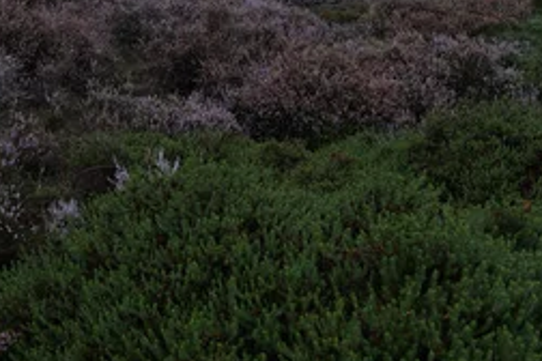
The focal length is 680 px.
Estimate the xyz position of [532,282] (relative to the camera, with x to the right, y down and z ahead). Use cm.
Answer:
(107, 41, 313)

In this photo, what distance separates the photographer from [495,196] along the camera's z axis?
17.6 feet

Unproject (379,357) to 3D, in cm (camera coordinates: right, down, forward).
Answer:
(40, 67, 280)

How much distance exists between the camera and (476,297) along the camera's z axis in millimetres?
3077

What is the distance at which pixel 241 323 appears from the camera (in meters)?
3.02

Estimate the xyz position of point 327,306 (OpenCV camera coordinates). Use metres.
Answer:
(0.23, 0.53, 3.10)

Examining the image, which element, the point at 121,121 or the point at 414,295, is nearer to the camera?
the point at 414,295

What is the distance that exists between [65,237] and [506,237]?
8.29 feet

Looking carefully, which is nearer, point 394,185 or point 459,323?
point 459,323

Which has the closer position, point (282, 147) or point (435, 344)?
point (435, 344)

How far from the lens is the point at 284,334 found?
3021mm

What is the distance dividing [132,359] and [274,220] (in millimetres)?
1133

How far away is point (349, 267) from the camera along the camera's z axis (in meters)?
3.29

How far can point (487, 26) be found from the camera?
37.8 feet

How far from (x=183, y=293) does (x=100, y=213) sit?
42.5 inches

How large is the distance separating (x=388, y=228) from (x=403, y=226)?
0.11 m

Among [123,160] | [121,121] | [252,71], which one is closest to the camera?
[123,160]

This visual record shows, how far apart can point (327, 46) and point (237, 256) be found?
22.0ft

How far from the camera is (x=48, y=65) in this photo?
303 inches

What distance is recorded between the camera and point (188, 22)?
10.4 metres

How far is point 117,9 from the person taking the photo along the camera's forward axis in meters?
10.8

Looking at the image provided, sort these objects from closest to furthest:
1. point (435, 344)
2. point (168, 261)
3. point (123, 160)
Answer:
1. point (435, 344)
2. point (168, 261)
3. point (123, 160)

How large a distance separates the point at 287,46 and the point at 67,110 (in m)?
3.51
